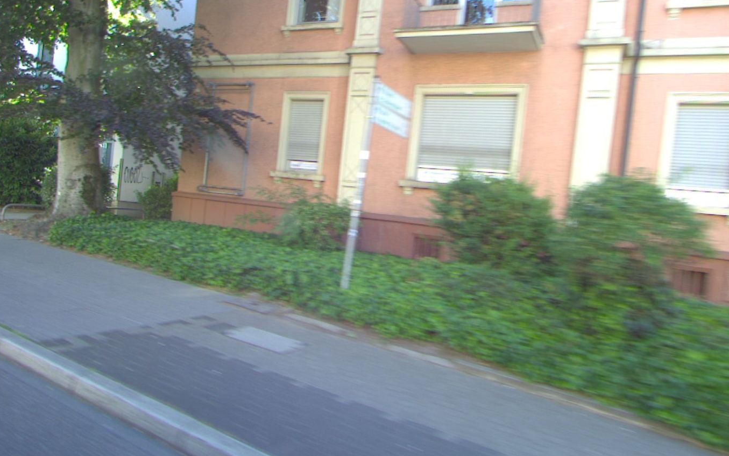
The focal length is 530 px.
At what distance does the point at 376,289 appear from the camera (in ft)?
22.6

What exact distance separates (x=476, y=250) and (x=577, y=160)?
3.78m

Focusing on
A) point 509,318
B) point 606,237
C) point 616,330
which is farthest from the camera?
point 509,318

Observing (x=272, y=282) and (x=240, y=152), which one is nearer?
(x=272, y=282)

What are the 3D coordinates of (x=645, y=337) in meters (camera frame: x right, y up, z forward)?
(2.83, -1.06, 5.43)

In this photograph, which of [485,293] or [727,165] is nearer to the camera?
[485,293]

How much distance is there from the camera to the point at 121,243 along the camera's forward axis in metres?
9.91

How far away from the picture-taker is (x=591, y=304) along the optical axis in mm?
5573

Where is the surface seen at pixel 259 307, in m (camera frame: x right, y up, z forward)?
(-1.40, -1.02, 7.02)

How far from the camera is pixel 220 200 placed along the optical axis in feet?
47.9

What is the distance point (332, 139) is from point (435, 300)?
7678 millimetres

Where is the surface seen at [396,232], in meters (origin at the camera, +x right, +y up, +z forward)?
(0.69, -0.11, 11.82)

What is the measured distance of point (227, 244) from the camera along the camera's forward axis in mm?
9498

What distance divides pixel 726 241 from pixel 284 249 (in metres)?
8.09

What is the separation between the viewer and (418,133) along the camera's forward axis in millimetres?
11721

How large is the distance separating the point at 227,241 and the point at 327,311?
4.52 m

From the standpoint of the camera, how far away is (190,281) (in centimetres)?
837

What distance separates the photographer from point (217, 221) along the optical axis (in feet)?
48.1

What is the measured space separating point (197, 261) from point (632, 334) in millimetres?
6348

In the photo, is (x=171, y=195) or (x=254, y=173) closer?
(x=254, y=173)

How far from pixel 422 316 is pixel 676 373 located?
8.03 ft

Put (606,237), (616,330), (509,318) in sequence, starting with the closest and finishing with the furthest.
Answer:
(606,237) → (616,330) → (509,318)

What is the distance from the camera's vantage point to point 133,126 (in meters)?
11.0
